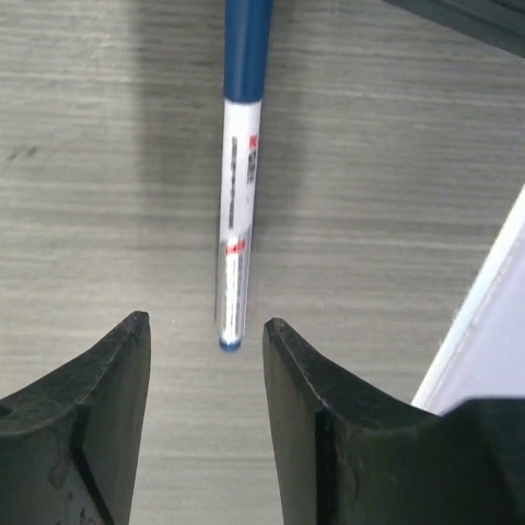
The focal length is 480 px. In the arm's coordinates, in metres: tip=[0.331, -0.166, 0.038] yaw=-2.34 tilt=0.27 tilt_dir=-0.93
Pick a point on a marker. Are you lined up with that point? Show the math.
Marker: at (238, 230)
Spot straight below the gripper: (202, 271)
Offset right in the picture ≈ 0.012 m
Offset up in the picture ≈ 0.023 m
Picture right, in the arm's axes = (cos(yaw), sin(yaw)) = (cos(-2.34), sin(-2.34)) = (-0.696, -0.718)
Picture up, in the arm's axes = (-sin(yaw), cos(yaw)) = (0.718, -0.696)
Move = offset right * picture right + offset up * picture up = 0.012 * (-0.696, -0.718) + 0.023 * (0.718, -0.696) = (0.008, -0.025) m
New position = tip + move = (0.331, -0.166) + (0.008, -0.025) = (0.339, -0.191) m
Distance to move = sqrt(0.008^2 + (-0.025)^2) = 0.026 m
Lined up (within 0.02 m)? 0.026 >= 0.02, so no
